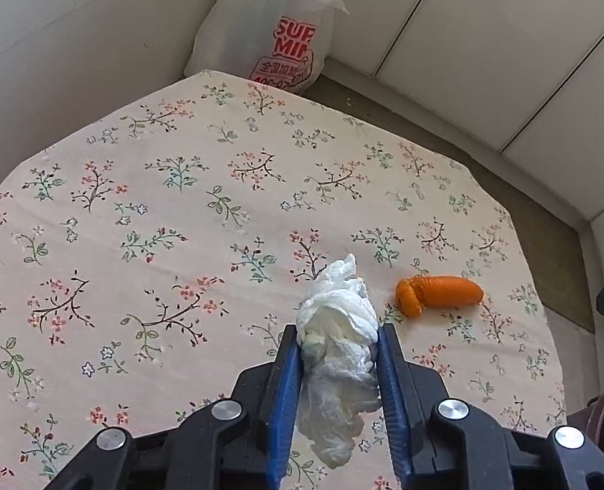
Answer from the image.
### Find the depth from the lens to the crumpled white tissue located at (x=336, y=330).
0.111 meters

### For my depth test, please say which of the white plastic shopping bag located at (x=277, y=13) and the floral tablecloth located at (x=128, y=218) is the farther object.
The white plastic shopping bag

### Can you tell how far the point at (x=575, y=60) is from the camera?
0.661 meters

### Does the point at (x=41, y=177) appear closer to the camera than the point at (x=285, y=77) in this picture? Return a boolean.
True

